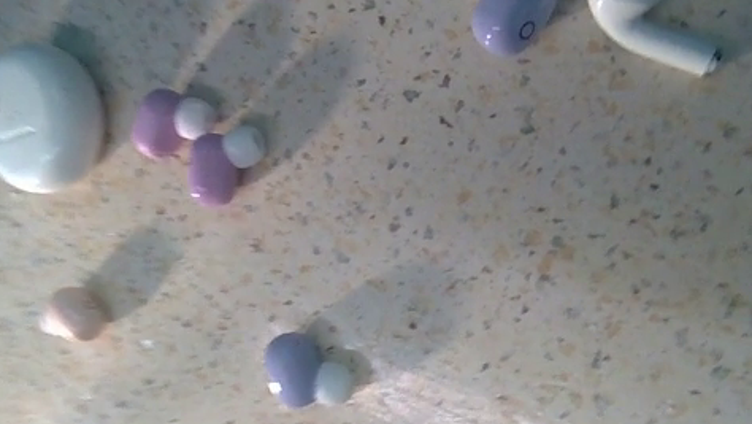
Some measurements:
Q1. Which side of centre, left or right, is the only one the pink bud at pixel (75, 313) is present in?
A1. left

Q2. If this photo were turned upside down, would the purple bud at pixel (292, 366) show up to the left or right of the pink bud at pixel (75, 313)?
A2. left

